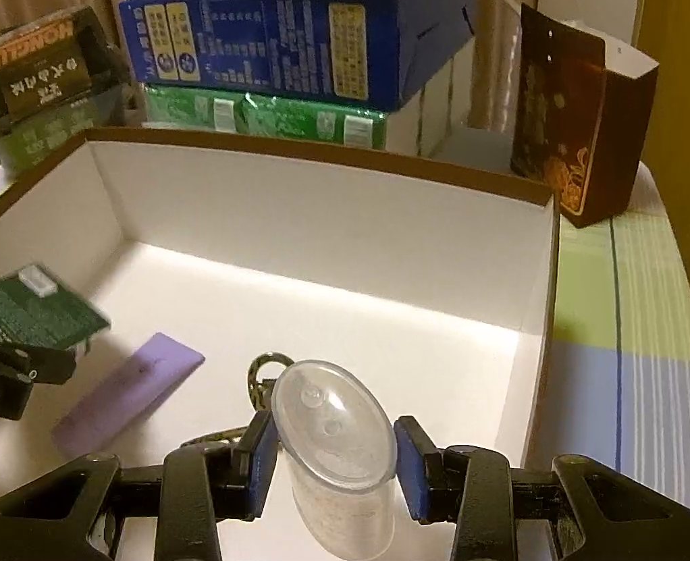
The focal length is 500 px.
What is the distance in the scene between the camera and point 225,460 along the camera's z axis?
0.310 ft

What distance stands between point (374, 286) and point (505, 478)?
27.1 cm

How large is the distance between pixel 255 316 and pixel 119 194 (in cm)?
16.1

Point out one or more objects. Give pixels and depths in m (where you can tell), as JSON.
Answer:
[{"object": "box", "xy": [539, 304]}, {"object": "purple card", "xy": [131, 399], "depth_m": 0.299}, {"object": "clear plastic cup", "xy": [337, 466]}, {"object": "dark brown paper bag", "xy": [580, 129], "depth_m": 0.352}]

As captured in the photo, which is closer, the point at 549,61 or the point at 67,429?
the point at 67,429

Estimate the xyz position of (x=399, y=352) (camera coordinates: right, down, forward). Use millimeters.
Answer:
(35, 47, 326)

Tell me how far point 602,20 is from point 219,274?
0.551 meters

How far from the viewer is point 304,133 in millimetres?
397

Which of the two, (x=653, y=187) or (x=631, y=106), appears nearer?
(x=631, y=106)

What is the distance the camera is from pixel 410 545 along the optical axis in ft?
0.725

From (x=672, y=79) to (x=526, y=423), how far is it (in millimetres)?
458

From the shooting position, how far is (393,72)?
0.339 meters

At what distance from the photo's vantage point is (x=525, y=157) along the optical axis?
44.0 centimetres

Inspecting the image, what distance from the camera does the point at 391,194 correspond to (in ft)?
0.958

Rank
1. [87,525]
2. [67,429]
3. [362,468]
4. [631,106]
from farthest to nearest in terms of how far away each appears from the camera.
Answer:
[631,106], [67,429], [362,468], [87,525]

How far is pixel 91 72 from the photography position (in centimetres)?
49.4

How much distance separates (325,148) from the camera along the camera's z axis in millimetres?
289

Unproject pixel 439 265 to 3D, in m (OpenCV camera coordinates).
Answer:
(0.059, -0.010, 0.315)
